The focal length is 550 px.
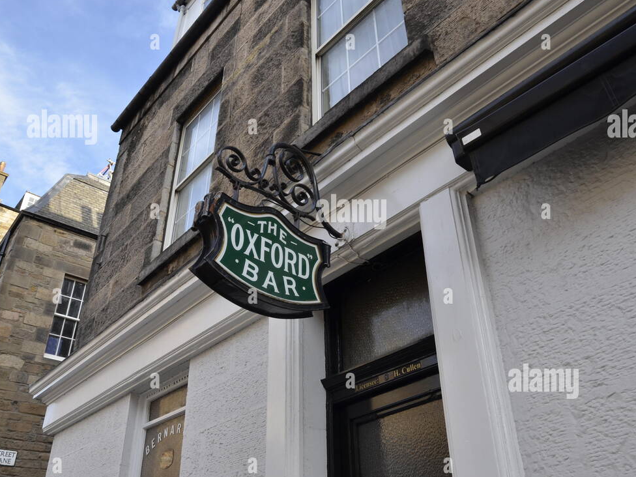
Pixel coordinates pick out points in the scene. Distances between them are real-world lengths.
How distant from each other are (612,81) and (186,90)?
628cm

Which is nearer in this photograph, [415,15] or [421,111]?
[421,111]

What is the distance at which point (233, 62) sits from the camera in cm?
675

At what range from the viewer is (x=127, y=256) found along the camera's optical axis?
284 inches

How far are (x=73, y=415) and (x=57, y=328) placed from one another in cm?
639

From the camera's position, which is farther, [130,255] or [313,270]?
[130,255]

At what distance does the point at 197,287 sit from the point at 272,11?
3.34 meters

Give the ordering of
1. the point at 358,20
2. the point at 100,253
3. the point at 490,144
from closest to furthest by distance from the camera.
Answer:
the point at 490,144
the point at 358,20
the point at 100,253

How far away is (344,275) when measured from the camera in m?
4.27

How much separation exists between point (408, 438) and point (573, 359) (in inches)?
51.7

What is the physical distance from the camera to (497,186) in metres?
3.22

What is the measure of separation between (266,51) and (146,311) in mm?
3068

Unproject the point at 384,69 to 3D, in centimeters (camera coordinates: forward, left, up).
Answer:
(419, -51, 130)

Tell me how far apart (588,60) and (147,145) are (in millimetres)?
6777

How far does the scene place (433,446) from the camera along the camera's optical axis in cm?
326

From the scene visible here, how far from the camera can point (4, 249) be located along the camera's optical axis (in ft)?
41.9

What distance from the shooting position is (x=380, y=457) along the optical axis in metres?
3.55

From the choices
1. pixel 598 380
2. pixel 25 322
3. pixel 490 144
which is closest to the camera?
pixel 598 380

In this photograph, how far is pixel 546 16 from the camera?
303cm

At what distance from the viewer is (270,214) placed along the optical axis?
3253 millimetres

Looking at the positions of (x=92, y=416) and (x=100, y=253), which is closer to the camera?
(x=92, y=416)

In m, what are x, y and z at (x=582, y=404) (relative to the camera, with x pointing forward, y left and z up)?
(2.41, -1.20, -0.76)

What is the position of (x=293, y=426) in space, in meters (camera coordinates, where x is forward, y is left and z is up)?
(3.76, 0.17, -1.29)
